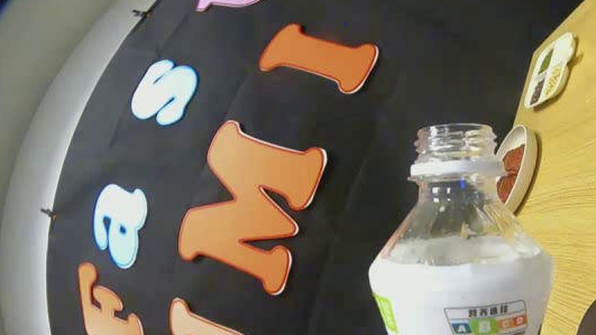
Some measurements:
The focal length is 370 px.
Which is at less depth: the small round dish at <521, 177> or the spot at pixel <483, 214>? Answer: The nearer one is the spot at pixel <483, 214>.
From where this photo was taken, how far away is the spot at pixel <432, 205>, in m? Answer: The spot at pixel <432, 205> sits about 0.097 metres away.
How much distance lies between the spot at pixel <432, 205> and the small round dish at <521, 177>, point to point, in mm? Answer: Roughly 518 millimetres.
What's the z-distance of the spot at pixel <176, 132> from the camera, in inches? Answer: The spot at pixel <176, 132> sits about 36.4 inches away.
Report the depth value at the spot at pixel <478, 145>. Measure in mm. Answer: The camera is 96 millimetres from the spot at pixel <478, 145>.
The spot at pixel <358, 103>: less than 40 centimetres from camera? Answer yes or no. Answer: no
